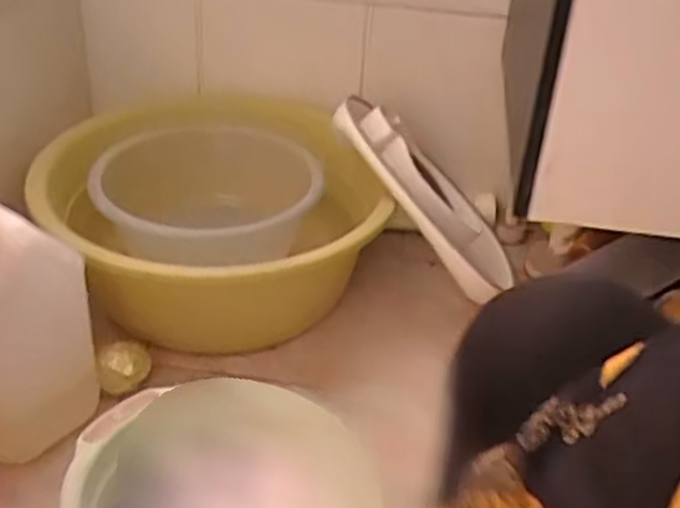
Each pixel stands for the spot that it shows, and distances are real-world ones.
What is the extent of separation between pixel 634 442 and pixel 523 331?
20.2 centimetres

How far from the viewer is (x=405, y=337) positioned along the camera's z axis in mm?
1065

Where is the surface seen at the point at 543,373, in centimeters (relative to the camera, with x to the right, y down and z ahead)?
(12.1, 7.1, 48.4)

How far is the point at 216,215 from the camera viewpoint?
1.18 meters

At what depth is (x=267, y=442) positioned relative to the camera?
2.611 feet

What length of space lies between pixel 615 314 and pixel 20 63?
105.4cm

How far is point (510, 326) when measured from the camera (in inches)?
17.90

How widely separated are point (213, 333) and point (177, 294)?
0.298 feet

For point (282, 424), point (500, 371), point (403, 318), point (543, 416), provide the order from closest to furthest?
point (543, 416) < point (500, 371) < point (282, 424) < point (403, 318)

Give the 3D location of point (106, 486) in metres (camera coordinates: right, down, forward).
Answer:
(-0.222, 0.221, 0.782)

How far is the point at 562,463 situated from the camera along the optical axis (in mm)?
269

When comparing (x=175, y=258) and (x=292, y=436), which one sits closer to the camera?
(x=292, y=436)

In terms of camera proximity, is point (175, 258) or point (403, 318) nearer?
point (175, 258)

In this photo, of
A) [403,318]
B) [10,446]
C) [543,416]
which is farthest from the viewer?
[403,318]

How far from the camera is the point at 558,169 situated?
878 mm

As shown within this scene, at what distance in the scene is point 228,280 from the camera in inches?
36.52

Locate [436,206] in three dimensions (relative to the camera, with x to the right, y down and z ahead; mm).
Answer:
(126, -62, 1071)

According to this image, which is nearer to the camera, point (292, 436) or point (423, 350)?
point (292, 436)

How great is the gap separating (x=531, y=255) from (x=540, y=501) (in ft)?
3.41

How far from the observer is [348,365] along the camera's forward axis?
1027 millimetres

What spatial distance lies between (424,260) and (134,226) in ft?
1.63

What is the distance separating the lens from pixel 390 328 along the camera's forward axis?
1.08m

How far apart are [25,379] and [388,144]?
0.51 m
